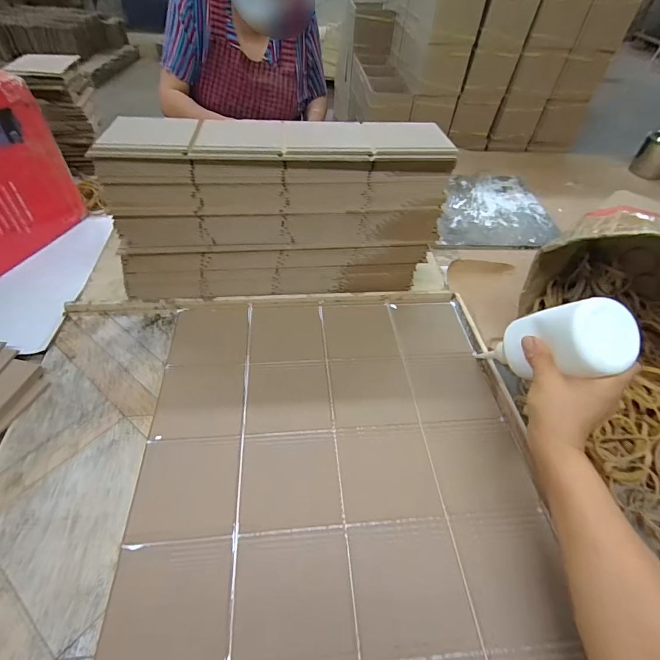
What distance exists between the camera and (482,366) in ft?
1.77

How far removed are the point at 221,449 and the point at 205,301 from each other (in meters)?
0.25

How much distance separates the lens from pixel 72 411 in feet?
1.56

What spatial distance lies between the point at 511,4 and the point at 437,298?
2.392 feet

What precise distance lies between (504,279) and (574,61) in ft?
2.20

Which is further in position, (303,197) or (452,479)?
(303,197)

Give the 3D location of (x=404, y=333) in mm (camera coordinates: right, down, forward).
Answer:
(114, 6, 589)

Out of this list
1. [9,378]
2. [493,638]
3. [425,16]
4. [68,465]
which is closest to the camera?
[493,638]

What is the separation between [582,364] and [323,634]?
1.097 feet

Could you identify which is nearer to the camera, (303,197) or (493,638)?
(493,638)

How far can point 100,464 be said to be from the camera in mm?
430

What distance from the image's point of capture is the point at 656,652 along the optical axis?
0.25 m

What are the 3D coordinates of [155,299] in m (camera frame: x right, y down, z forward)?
(-0.271, -0.048, 0.599)

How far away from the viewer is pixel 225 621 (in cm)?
33.8

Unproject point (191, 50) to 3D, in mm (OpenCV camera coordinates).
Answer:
(-347, -699, 962)

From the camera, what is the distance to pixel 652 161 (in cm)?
100.3

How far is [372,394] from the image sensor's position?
514 mm

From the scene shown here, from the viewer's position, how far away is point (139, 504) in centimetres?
40.2

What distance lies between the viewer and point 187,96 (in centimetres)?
101.3

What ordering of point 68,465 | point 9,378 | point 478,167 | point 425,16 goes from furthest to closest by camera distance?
point 478,167
point 425,16
point 9,378
point 68,465

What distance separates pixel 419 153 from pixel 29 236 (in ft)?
2.22

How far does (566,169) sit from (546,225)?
0.37 meters

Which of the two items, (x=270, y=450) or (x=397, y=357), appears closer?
(x=270, y=450)
